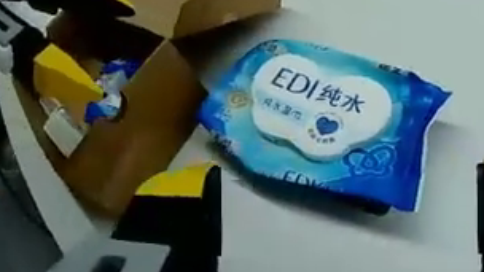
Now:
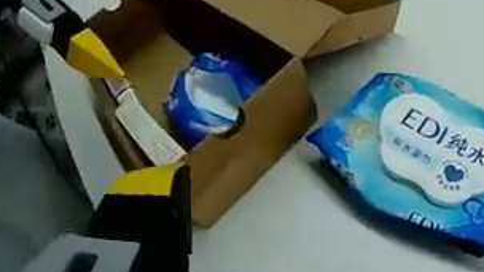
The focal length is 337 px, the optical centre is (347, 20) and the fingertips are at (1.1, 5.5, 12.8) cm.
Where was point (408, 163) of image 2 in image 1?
[278, 121]
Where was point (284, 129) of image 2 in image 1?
[179, 112]
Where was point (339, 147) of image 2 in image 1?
[218, 117]
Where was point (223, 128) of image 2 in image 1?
[113, 114]
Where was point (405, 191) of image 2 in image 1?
[281, 151]
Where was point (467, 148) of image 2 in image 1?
[340, 98]
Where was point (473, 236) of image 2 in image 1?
[354, 189]
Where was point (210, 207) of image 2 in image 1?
[117, 193]
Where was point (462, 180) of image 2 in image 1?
[337, 131]
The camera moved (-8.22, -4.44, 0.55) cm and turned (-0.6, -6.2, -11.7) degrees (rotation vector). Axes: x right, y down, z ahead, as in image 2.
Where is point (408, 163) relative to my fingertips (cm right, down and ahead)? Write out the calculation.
Same point in image 1: (278, 121)
Lens distortion: too large to triangulate
Depth by eye: about 23.0 cm
Right of the camera: about 4.5 cm
Down from the camera: about 10.5 cm
Offset = (right, down, depth) - fingertips = (4.5, 10.5, 23.0) - (1.1, 5.5, 12.8) = (3.4, 5.0, 10.2) cm
Between the fingers? no
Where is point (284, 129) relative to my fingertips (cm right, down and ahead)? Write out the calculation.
Same point in image 1: (179, 112)
Lens distortion: too large to triangulate
Depth by eye: about 27.3 cm
Right of the camera: about -5.4 cm
Down from the camera: about 9.3 cm
Offset = (right, down, depth) - fingertips = (-5.4, 9.3, 27.3) - (1.1, 5.5, 12.8) = (-6.5, 3.8, 14.5) cm
Between the fingers? no
